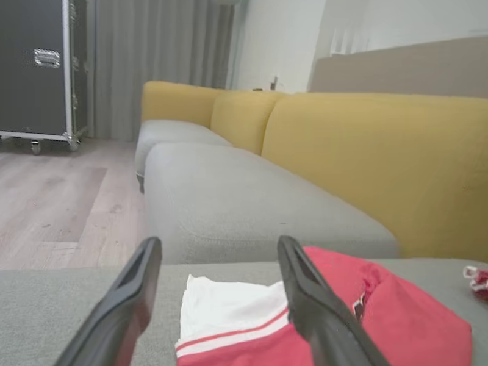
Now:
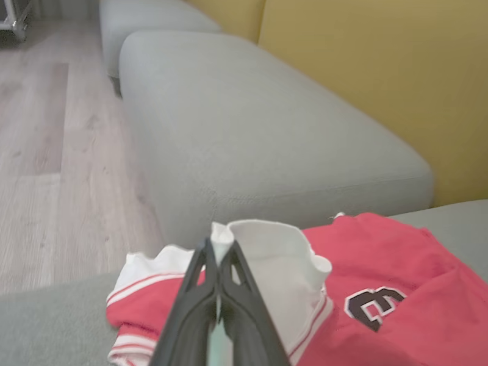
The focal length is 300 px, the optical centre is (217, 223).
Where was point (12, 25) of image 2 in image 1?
[68, 137]
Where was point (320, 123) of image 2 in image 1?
[293, 198]
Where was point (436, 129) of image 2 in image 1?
[397, 206]
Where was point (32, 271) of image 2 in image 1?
hidden
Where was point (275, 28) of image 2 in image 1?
[273, 143]
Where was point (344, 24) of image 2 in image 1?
[322, 136]
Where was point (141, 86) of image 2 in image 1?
[155, 173]
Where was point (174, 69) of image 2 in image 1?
[182, 162]
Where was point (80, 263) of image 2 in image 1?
hidden
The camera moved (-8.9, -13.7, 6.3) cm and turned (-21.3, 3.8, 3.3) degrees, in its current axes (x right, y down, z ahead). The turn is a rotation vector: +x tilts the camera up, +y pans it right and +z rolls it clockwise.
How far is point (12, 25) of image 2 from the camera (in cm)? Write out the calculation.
Match in image 1: (68, 137)
Lens distortion: too large to triangulate
Depth by eye ~ 171.3 cm
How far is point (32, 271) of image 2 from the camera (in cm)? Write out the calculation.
Match in image 1: hidden, so can't triangulate
Depth by eye ~ 70.0 cm
